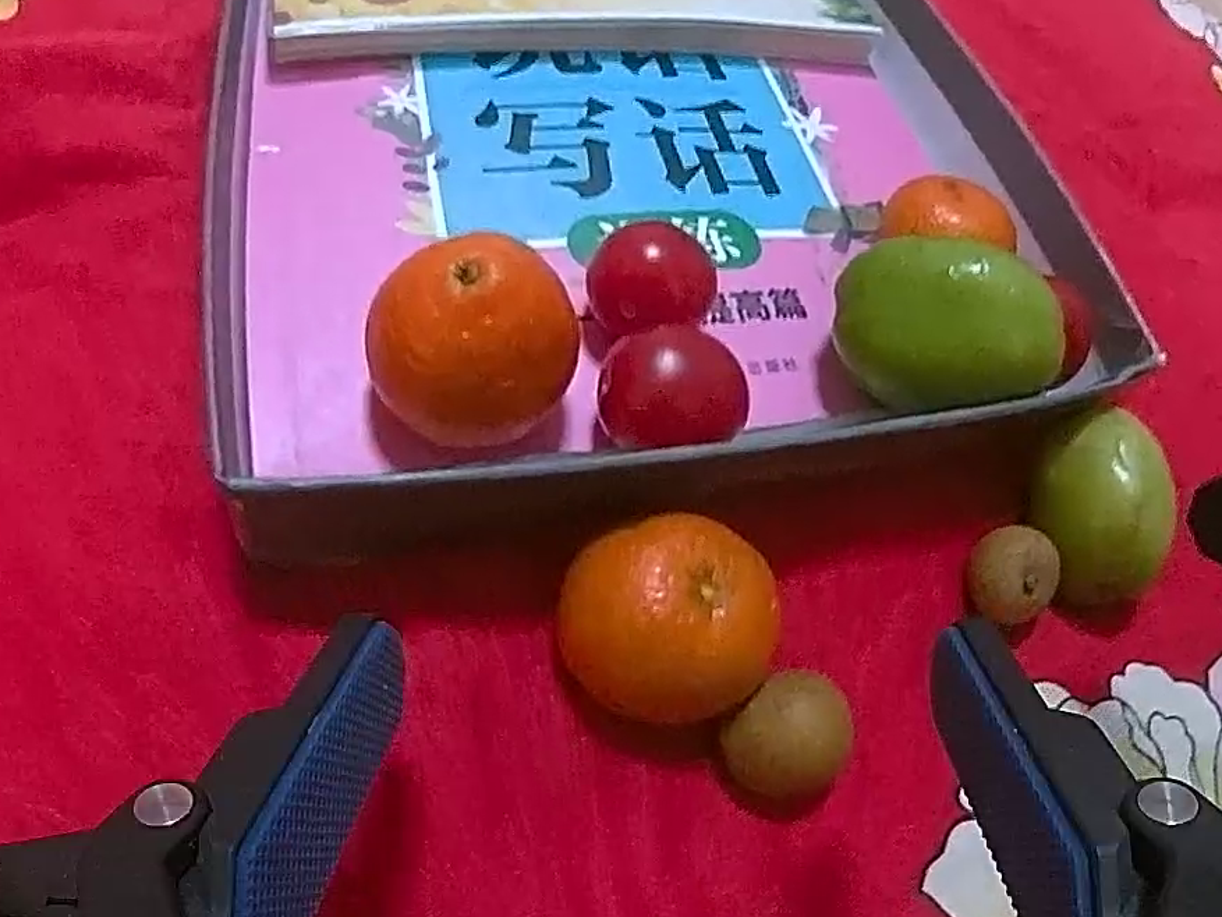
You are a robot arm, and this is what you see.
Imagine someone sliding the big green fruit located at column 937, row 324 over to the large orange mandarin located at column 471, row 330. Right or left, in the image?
left
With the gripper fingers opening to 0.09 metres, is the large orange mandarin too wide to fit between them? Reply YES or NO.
NO
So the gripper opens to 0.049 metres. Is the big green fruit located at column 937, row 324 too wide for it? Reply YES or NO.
NO
